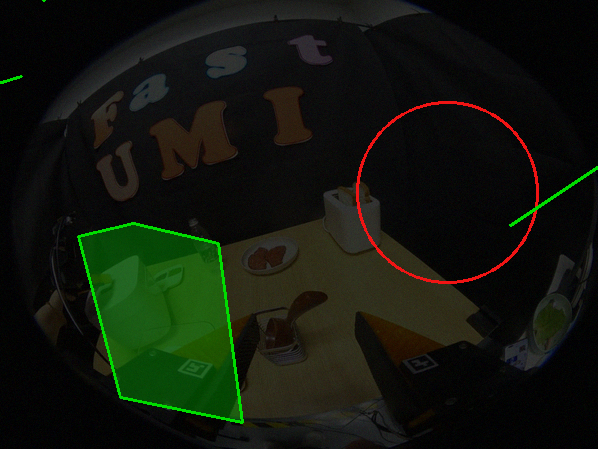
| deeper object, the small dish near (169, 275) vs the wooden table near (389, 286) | The small dish. |
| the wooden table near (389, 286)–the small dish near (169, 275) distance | 80.5cm. |
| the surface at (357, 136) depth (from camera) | 78.1cm. |
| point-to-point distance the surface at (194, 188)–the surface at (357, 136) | 75.2cm. |
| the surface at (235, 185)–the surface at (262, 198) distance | 13.1cm. |
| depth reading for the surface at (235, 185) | 79.2cm. |
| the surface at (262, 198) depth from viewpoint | 83.4cm. |
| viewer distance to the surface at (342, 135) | 77.2cm. |
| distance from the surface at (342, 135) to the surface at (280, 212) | 47.3cm. |
